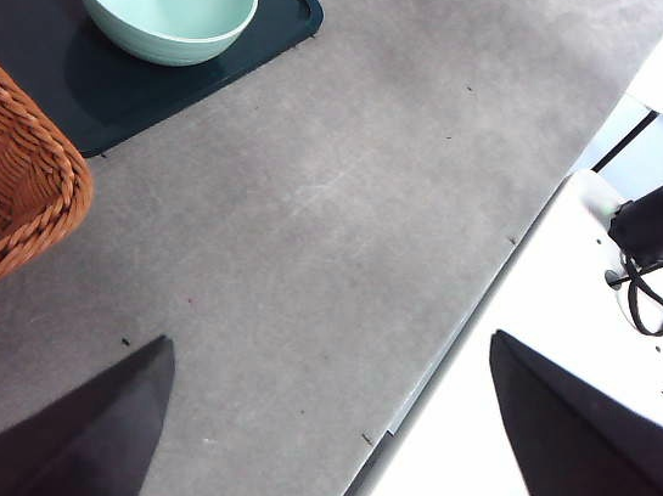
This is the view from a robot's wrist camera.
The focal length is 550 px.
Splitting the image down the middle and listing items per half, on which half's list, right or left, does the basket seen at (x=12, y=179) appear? Left
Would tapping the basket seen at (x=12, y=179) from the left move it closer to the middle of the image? Yes
